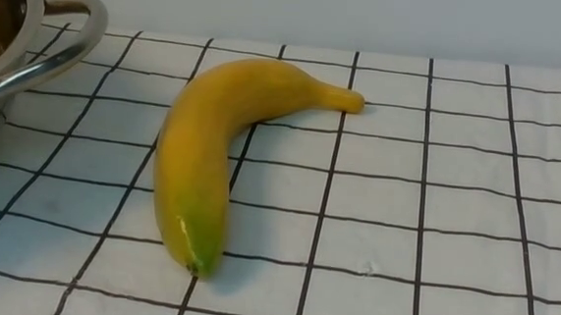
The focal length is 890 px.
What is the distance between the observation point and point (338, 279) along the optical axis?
0.389m

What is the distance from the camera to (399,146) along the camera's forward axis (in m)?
0.484

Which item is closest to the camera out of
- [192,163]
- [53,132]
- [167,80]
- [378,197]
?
[192,163]

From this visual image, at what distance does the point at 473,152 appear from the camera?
483 millimetres

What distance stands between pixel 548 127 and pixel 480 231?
4.60 inches

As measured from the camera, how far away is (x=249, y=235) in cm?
41.2

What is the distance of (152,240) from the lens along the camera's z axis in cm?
40.7

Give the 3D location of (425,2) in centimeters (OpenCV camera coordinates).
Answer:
(9.2, -9.8, 56.7)

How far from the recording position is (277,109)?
49.6 centimetres

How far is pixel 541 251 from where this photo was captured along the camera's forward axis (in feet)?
1.352

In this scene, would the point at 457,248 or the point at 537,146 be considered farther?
the point at 537,146

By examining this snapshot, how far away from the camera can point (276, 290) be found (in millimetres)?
381

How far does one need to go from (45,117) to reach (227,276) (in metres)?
0.168

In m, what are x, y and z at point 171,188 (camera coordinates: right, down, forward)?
(-0.049, 0.014, 0.395)

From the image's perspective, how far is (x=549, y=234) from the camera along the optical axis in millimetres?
424

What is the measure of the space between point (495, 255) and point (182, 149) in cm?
15.2

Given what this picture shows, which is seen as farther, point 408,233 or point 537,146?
point 537,146

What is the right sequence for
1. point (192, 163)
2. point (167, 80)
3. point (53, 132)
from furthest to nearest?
point (167, 80)
point (53, 132)
point (192, 163)

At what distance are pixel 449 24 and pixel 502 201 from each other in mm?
166

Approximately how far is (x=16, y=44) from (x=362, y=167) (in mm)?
183

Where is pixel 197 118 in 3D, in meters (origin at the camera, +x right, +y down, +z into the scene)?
(-0.041, -0.019, 0.440)

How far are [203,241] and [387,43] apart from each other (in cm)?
25.6

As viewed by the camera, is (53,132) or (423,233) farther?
(53,132)
